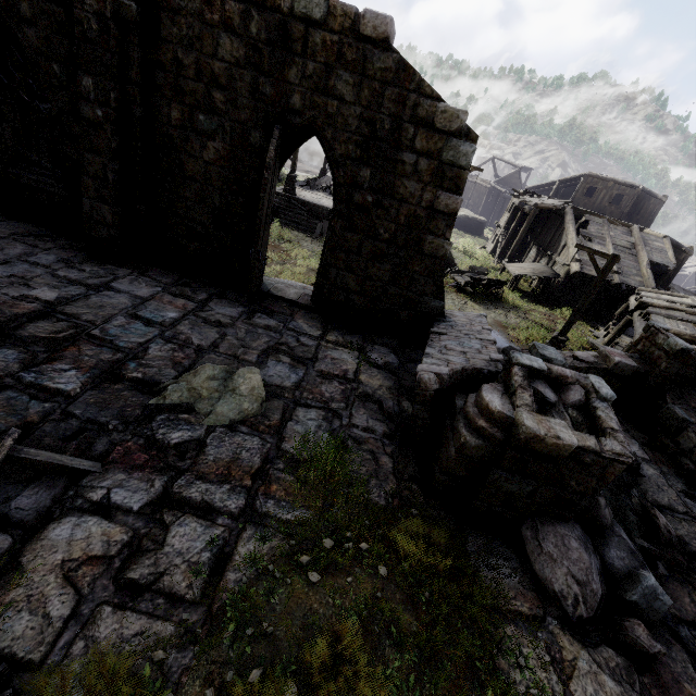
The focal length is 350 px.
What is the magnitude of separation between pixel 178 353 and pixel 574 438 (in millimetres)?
6173

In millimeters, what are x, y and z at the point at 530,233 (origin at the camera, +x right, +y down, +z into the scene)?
(15540, -9788, 29688)

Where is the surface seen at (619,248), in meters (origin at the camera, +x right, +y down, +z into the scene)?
(18.15, -6.66, 23.28)

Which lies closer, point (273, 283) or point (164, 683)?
point (164, 683)

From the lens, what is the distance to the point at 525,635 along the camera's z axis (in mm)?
3885

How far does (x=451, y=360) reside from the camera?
5.85 meters

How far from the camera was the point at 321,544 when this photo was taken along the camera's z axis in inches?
160

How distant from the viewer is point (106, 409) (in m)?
4.86

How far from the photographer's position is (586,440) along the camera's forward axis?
13.7 ft

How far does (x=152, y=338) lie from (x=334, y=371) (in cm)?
345

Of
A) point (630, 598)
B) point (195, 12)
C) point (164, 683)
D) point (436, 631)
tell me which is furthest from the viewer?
point (195, 12)

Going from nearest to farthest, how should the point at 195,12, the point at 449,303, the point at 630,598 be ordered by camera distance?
the point at 630,598 → the point at 195,12 → the point at 449,303

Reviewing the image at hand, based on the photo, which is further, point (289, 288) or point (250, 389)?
point (289, 288)

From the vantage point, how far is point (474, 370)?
5633mm

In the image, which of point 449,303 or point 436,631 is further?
point 449,303

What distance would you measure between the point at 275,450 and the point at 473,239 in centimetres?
3731

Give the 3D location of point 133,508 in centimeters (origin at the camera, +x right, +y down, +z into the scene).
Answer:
(-240, 179, 389)

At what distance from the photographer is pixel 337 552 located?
404 centimetres

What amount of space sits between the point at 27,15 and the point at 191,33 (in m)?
3.52

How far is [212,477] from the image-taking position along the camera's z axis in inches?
175

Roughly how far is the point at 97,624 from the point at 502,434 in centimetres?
460

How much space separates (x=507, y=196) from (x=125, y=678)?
52.4 meters

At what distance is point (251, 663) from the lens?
303 centimetres
